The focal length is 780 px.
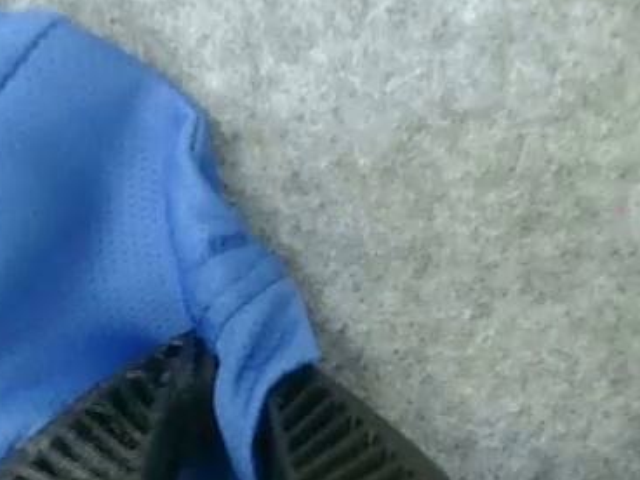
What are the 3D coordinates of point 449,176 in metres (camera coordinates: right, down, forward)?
(0.021, -0.010, 0.128)

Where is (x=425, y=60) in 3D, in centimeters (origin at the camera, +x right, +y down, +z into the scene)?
(1.7, -2.8, 12.6)

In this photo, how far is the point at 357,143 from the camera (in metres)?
0.128

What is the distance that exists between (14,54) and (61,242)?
1.19 inches

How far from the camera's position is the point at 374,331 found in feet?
0.437

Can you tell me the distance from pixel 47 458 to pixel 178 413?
2.2 centimetres

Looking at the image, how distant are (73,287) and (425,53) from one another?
69 mm

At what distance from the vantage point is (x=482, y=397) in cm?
13.5

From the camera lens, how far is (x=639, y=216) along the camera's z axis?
0.428 ft

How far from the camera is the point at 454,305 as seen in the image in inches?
5.21

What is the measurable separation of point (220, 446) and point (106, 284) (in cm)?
3.3

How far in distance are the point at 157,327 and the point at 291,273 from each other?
25mm

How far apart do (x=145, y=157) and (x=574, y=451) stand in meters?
0.089

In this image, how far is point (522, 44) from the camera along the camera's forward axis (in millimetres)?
126

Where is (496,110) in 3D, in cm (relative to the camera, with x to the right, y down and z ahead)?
(2.8, -2.1, 12.7)

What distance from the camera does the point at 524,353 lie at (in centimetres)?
13.3

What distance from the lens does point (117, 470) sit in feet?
0.335

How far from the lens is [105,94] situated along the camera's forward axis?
12.7 cm
